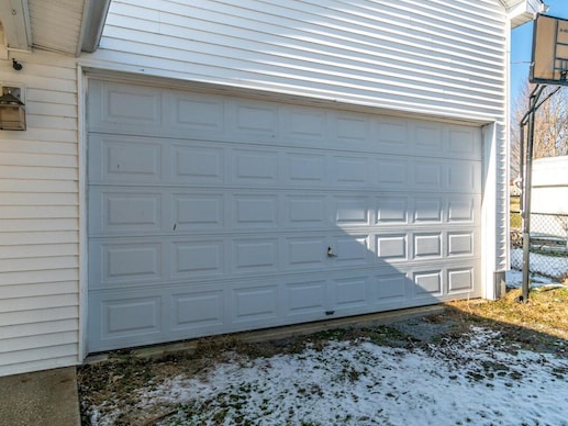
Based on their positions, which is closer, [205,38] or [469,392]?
[469,392]

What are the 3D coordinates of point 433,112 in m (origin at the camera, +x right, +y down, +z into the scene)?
(1.92, -1.29, 4.56)

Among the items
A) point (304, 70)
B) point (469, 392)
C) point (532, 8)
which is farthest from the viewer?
point (532, 8)

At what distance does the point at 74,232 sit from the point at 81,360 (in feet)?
3.50

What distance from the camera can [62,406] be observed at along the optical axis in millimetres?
2576

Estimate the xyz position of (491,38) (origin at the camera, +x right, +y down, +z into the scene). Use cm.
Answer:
(293, -245, 494)

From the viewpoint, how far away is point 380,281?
14.8ft

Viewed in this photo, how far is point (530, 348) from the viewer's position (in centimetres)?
347

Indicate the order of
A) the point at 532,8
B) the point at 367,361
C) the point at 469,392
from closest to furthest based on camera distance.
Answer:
the point at 469,392 < the point at 367,361 < the point at 532,8

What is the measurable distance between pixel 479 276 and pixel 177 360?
13.6 ft

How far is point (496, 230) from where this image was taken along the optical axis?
16.4ft

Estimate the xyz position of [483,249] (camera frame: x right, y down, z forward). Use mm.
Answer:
(2867, 526, 5083)

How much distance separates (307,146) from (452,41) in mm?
2548

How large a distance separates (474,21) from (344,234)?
348cm

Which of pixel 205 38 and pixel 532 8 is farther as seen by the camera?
pixel 532 8

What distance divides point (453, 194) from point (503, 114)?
1.42 metres

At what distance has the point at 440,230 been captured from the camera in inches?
190

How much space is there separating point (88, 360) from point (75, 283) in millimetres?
657

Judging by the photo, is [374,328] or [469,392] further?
[374,328]

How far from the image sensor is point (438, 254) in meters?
4.83

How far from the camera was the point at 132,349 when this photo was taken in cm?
346

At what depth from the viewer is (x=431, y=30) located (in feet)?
14.9

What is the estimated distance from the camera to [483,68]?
16.0 feet
